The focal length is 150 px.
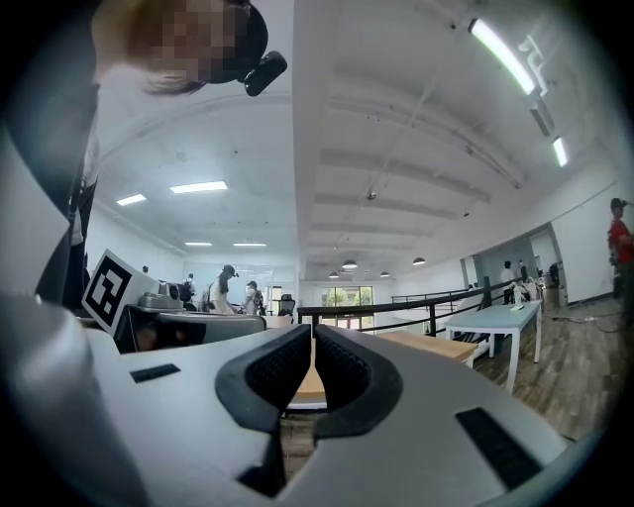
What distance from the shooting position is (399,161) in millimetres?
2738

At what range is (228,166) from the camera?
2848mm

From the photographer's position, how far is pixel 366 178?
3.40 meters

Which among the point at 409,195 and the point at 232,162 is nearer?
the point at 232,162

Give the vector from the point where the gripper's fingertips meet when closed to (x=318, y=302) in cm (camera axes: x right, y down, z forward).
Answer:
(15.5, 281.6, 783.5)

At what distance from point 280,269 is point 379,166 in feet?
18.11

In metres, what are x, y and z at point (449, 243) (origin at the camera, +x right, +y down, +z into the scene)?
(5.700, -0.312, 5.134)

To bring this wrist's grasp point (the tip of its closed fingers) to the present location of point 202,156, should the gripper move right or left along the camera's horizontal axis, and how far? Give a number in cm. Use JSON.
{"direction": "left", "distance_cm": 241.5}

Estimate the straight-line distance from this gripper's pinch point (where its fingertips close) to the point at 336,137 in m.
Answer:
3.11

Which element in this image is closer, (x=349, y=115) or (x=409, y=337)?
(x=409, y=337)

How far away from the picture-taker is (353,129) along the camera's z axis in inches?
85.05

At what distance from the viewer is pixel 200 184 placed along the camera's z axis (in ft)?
6.96

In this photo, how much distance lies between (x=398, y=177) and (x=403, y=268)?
6.04 meters

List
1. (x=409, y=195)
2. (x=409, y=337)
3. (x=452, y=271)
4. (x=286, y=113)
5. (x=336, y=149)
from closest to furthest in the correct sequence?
(x=409, y=337), (x=286, y=113), (x=336, y=149), (x=409, y=195), (x=452, y=271)

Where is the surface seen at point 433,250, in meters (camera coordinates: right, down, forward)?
(5.481, -0.016, 5.918)

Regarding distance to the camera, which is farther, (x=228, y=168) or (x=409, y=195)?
(x=409, y=195)

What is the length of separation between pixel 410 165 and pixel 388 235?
3.85m

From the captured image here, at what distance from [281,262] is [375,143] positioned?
5828 mm

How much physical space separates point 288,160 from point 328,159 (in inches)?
33.61

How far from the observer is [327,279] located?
8.23 metres

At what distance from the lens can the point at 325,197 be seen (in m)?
4.18

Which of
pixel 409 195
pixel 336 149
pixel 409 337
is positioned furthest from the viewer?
pixel 409 195

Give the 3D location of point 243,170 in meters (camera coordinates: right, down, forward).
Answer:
(-1.683, -1.849, 3.031)

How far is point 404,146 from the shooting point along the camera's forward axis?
7.642 ft

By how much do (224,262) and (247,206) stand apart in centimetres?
325.8

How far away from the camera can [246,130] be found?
2081 millimetres

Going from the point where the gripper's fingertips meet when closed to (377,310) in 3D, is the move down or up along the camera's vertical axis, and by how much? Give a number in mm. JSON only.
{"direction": "down", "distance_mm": 622}
